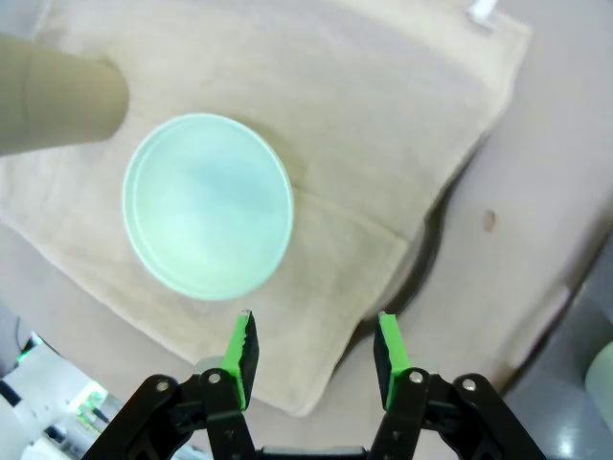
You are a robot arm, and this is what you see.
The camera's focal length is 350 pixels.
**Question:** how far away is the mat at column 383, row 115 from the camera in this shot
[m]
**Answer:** 0.21 m

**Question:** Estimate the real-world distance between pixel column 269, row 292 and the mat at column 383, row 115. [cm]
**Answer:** 15 cm

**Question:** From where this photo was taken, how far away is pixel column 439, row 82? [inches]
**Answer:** 8 in

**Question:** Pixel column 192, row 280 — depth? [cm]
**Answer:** 21 cm

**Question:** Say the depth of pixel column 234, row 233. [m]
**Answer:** 0.22 m

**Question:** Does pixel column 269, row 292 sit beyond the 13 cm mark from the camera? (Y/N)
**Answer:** Y

